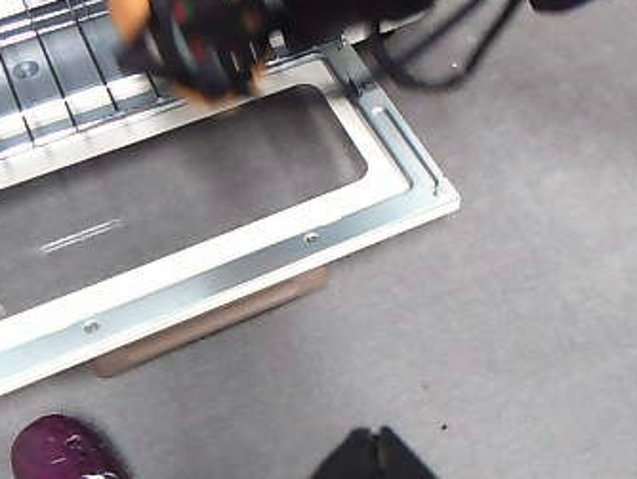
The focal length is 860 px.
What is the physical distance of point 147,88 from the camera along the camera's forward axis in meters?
0.54

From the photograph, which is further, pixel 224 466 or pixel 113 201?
pixel 113 201

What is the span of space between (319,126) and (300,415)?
0.659 ft

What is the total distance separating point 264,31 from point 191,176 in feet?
0.63

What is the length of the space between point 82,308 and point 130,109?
13.6cm

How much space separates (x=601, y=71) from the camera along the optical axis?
0.58m

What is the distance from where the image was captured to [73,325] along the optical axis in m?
0.44

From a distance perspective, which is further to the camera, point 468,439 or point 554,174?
point 554,174

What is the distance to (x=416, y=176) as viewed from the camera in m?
0.49

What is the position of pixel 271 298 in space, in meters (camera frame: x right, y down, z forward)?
(-0.027, 0.034, 0.497)

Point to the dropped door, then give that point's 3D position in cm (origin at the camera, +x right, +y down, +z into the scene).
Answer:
[159,216], at (-9.7, -1.4, 53.9)

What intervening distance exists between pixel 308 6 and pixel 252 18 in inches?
0.95

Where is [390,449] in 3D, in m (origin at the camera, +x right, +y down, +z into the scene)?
(0.010, 0.030, 0.120)

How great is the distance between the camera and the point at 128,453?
455 mm

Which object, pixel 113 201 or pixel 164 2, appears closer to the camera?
pixel 164 2

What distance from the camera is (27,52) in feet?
1.90

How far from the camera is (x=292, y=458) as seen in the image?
17.61 inches

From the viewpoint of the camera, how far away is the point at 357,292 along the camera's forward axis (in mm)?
500
